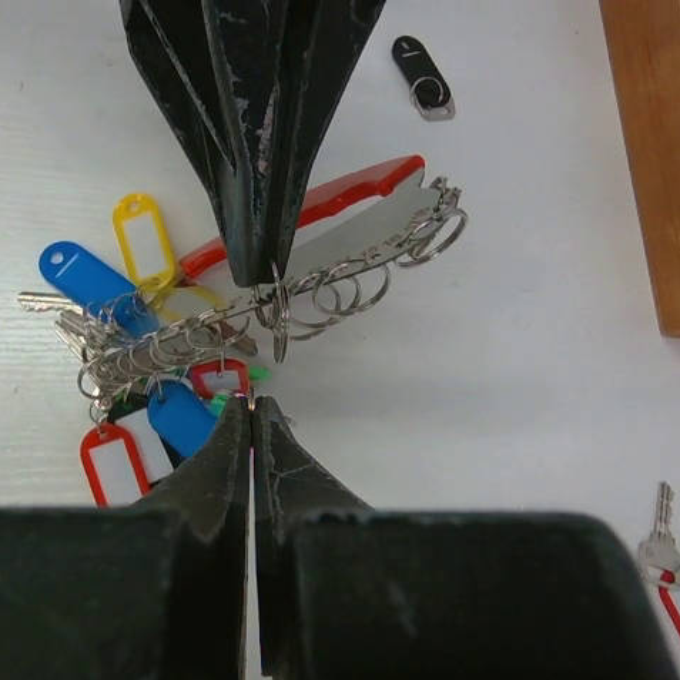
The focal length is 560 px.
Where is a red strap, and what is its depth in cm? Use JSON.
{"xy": [361, 190], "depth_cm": 18.7}
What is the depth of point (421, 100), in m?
0.311
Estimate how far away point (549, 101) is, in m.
0.341
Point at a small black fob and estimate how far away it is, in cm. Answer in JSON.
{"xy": [421, 74], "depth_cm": 31.4}
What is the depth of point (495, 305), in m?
0.295
